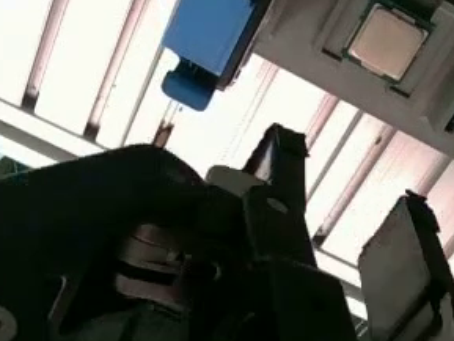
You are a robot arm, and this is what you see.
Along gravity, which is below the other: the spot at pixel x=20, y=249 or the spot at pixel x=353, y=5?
spot at pixel x=353, y=5

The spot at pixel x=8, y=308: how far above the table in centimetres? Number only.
30.2

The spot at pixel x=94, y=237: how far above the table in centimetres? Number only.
28.0

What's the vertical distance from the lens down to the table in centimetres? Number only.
35.7

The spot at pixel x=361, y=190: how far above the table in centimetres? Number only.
0.0

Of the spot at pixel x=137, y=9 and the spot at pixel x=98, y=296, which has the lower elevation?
spot at pixel x=137, y=9

